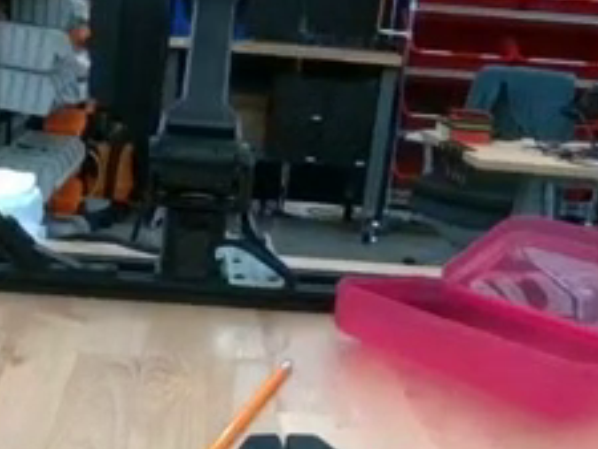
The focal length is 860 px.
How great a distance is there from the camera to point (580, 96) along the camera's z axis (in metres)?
3.39

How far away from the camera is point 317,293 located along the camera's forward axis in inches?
29.91

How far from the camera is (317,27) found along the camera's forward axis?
4.40m

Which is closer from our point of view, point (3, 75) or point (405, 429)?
point (405, 429)

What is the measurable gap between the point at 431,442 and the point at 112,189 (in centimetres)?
373.7

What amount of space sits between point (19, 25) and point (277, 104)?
6.098ft

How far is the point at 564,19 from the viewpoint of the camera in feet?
14.52

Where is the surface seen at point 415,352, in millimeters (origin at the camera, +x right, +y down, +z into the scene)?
(83, 93, 632)

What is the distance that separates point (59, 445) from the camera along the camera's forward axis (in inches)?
18.69

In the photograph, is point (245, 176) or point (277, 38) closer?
point (245, 176)

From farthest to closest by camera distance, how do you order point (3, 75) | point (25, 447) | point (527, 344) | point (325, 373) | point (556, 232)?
point (3, 75)
point (556, 232)
point (527, 344)
point (325, 373)
point (25, 447)

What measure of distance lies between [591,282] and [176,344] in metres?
0.38

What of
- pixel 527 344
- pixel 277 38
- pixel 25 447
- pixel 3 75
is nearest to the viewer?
pixel 25 447

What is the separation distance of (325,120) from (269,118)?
11.19 inches

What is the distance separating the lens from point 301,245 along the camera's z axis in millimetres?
4107

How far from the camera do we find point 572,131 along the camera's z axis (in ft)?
10.82

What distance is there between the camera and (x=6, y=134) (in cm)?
289.4

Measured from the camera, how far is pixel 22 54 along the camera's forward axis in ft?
9.06

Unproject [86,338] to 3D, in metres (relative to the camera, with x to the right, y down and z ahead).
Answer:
(-0.164, 0.088, 0.645)

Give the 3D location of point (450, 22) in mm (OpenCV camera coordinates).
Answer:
(720, -974, 4467)

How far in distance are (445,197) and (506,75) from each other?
22.99 inches

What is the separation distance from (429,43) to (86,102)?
1.97 meters

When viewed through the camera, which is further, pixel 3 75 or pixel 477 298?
pixel 3 75
